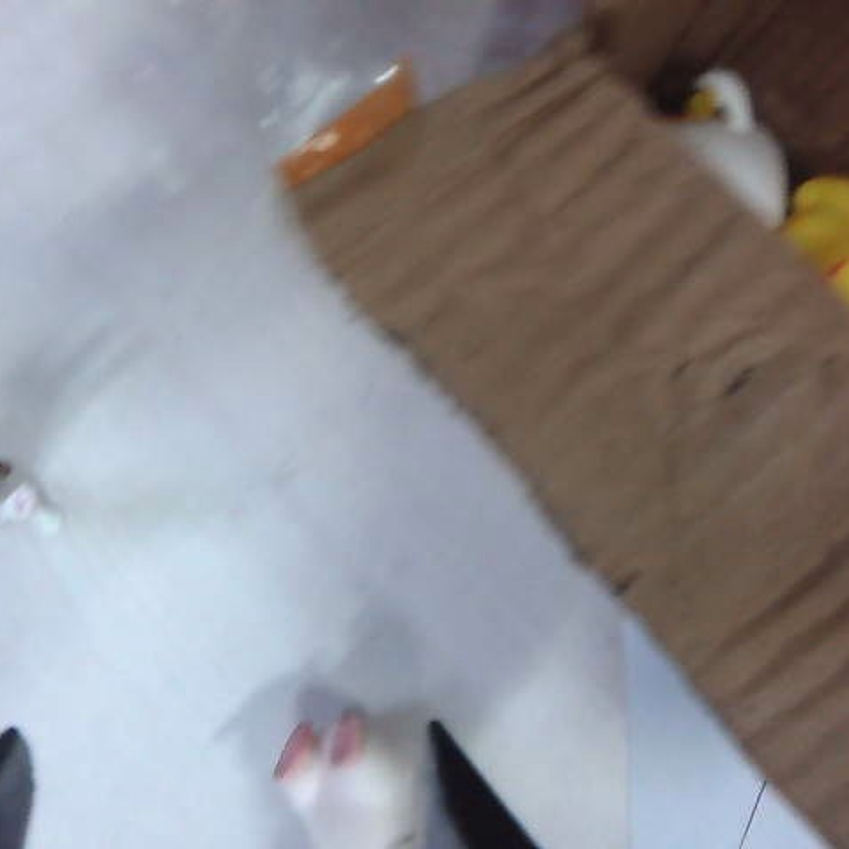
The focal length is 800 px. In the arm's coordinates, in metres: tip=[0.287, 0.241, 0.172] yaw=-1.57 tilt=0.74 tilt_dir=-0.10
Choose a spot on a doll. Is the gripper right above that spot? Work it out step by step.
Doll: pixel (352, 782)
Where the gripper would land: (239, 638)
Gap right in the image ≈ 0.031 m
Gap up in the image ≈ -0.035 m
Image right, in the arm's axes = (cos(yaw), sin(yaw)) = (cos(-1.57), sin(-1.57)) = (0.001, -1.000)
Image up, in the arm's axes = (-sin(yaw), cos(yaw)) = (1.000, 0.001)
Move = gap right × image right + gap up × image up = 0.031 × (0.001, -1.000) + (-0.035) × (1.000, 0.001) = (-0.035, -0.031) m
Goal = tip + move = (0.287, 0.241) + (-0.035, -0.031) = (0.252, 0.210) m
Distance to move = √((-0.035)² + (-0.031)²) = 0.047 m
Lined up (within 0.02 m)? 0.047 ≥ 0.02, so no
